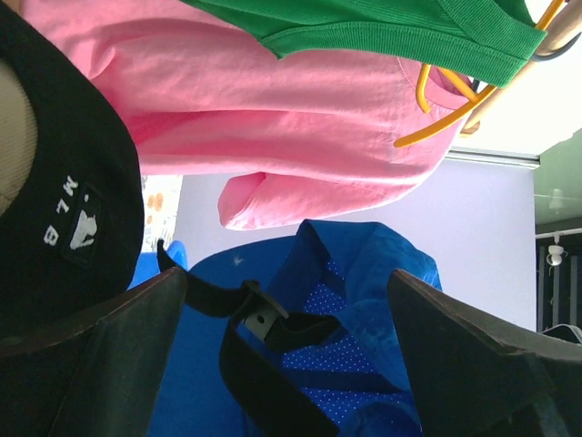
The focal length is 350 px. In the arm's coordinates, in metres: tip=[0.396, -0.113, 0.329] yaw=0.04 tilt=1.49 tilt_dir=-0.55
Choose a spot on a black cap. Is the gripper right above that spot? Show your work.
Black cap: pixel (71, 228)
Spot straight below the gripper: (102, 248)
Offset right in the image ≈ 0.007 m (measured parallel to the ground, though from here the point appears left of the landing spot)
Offset up in the image ≈ 0.020 m
Image right, in the arm's axes = (cos(yaw), sin(yaw)) = (cos(0.04), sin(0.04)) = (0.999, 0.040)
Image up, in the arm's axes = (-sin(yaw), cos(yaw)) = (-0.040, 0.999)
Move = offset right * image right + offset up * image up = 0.007 * (0.999, 0.040) + 0.020 * (-0.040, 0.999) = (0.006, 0.020) m
New position = tip + move = (0.396, -0.113) + (0.006, 0.020) = (0.402, -0.093) m
Distance to move = sqrt(0.006^2 + 0.020^2) = 0.021 m
Lined up (within 0.02 m)? 0.021 >= 0.02, so no
